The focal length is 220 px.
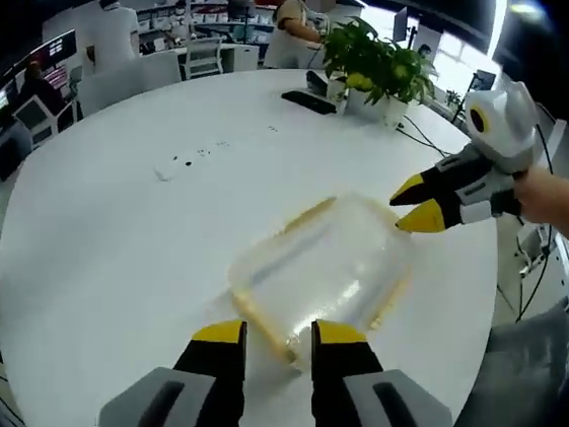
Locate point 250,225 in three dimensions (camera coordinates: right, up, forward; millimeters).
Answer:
(-43, -15, 264)

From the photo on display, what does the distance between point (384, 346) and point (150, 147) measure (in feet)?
1.626

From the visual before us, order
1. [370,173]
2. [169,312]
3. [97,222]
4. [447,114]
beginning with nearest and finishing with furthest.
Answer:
[169,312], [97,222], [370,173], [447,114]

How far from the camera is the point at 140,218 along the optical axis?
9.57 inches

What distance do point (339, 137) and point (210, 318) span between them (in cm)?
44.9

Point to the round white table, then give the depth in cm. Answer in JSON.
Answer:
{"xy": [111, 235], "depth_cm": 21.6}

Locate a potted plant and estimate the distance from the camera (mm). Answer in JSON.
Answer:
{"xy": [379, 68], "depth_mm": 450}

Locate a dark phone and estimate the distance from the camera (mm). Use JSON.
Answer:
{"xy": [308, 100], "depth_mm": 599}

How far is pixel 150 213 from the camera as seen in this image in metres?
0.251

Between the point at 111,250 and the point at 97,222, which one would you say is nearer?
the point at 111,250

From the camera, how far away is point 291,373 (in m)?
0.158

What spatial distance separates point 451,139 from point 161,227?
1.226 metres

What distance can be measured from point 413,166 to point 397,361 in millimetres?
445

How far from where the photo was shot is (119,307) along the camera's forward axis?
0.163m

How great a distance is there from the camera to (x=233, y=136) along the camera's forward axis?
1.322 feet

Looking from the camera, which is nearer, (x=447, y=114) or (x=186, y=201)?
(x=186, y=201)

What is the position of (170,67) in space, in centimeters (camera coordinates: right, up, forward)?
(-46.5, 61.7, 64.8)

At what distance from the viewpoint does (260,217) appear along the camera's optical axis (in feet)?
0.903

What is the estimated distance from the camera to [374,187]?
14.24 inches

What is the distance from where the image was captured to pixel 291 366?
163 millimetres

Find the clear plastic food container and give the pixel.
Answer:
[318,268]
